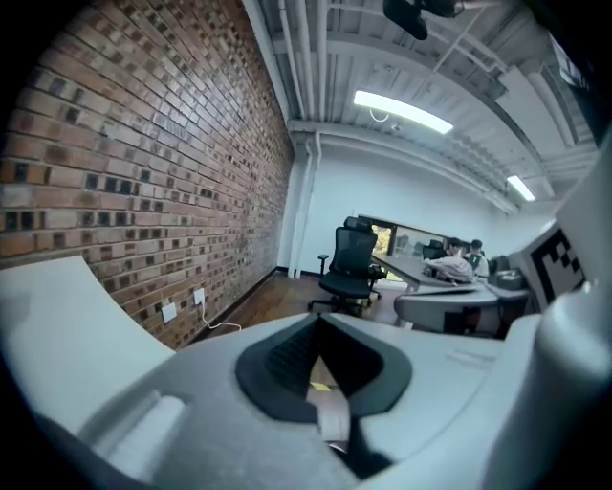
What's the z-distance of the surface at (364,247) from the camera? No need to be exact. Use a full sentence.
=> The distance between the camera and the surface at (364,247) comes out to 5 ft.
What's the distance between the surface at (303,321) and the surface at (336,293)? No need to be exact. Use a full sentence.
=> The estimated distance from the surface at (336,293) to the surface at (303,321) is 4 ft.
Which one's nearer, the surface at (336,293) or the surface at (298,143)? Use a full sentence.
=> Between the surface at (298,143) and the surface at (336,293), the nearer to the camera turns out to be the surface at (336,293).
